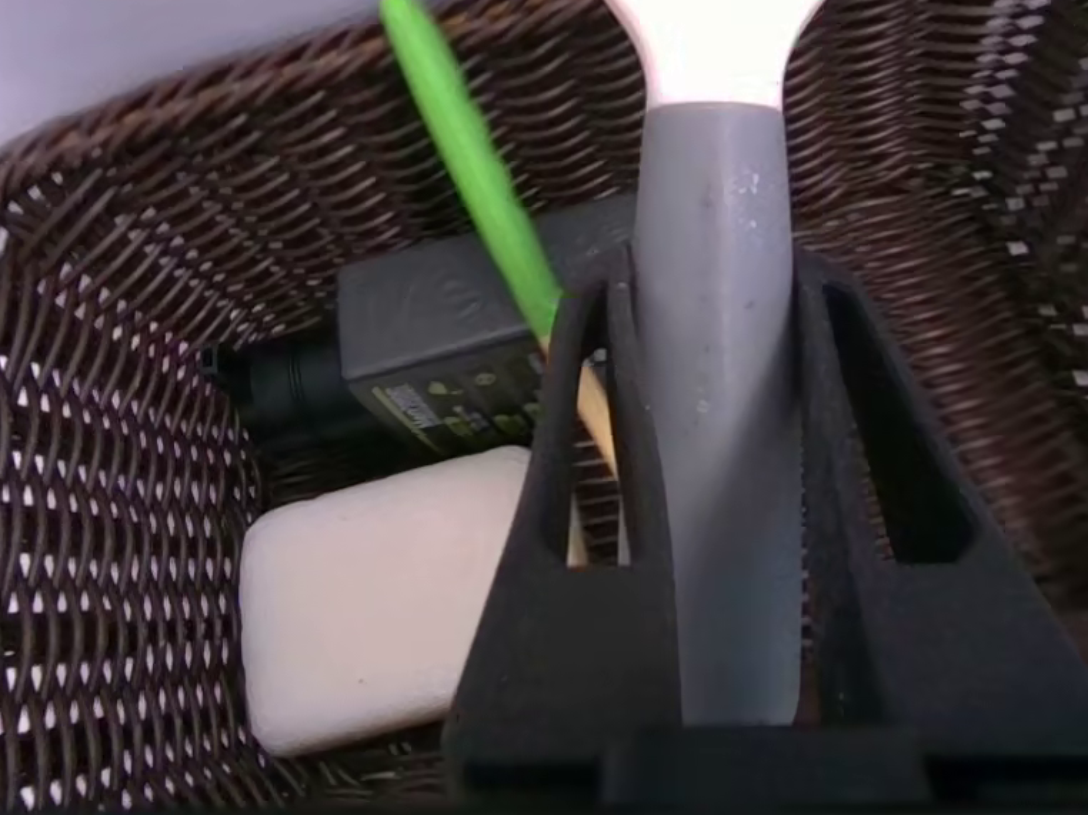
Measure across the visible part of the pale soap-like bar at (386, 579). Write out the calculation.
True size ≈ 6.4 cm
Edges: (361, 485), (424, 721)
Apparent size = sqrt((424 - 361)^2 + (721 - 485)^2) = 244 px
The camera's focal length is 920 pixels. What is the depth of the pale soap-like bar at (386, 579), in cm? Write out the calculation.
Depth = focal length * true size / apparent size = 920 * 6.4 / 244 = 24.1 cm
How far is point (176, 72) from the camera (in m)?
0.23
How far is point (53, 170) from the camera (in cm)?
22.4
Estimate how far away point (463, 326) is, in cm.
21.4
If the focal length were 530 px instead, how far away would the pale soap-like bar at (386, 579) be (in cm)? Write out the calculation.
Depth = focal length * true size / apparent size = 530 * 6.4 / 244 = 13.9 cm
